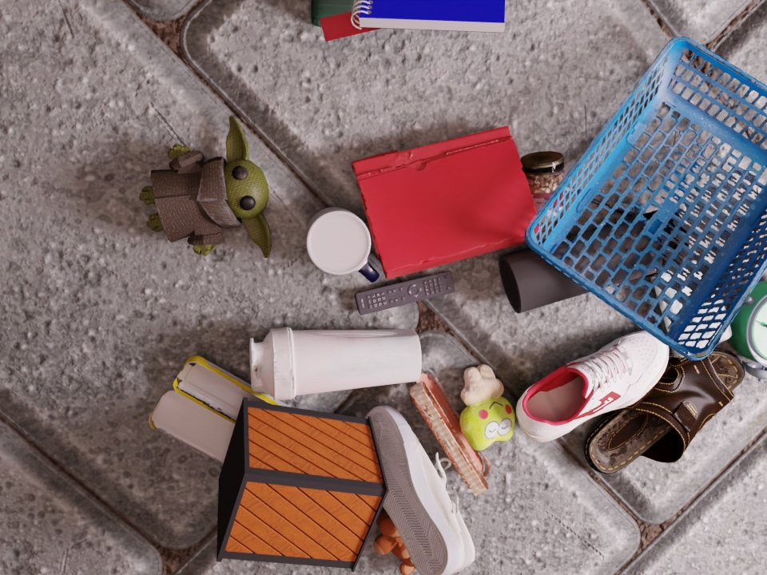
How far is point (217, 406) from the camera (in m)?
0.973
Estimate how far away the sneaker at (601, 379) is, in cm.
100.1
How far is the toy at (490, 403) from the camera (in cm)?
102.3
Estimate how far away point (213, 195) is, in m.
0.875
